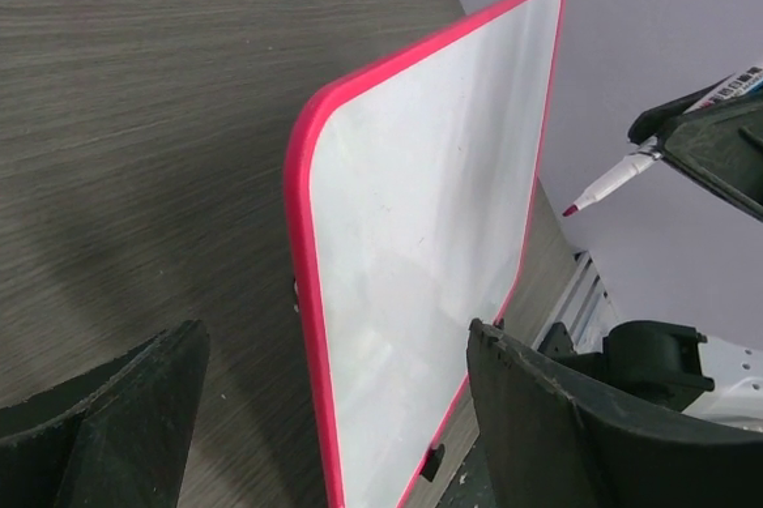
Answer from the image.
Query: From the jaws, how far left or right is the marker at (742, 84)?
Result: right 17.6 centimeters
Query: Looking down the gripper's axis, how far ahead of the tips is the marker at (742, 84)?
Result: about 12.1 centimeters
